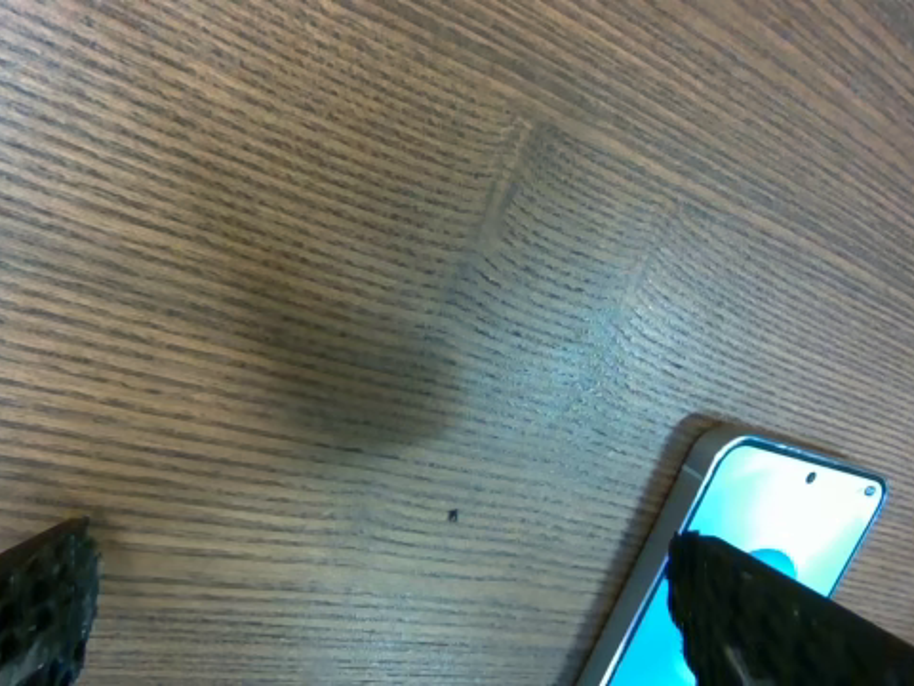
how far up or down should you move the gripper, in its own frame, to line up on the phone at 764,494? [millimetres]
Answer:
25 mm down
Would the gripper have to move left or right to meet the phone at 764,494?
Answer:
right
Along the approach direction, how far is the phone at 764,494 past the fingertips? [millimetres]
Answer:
approximately 46 mm
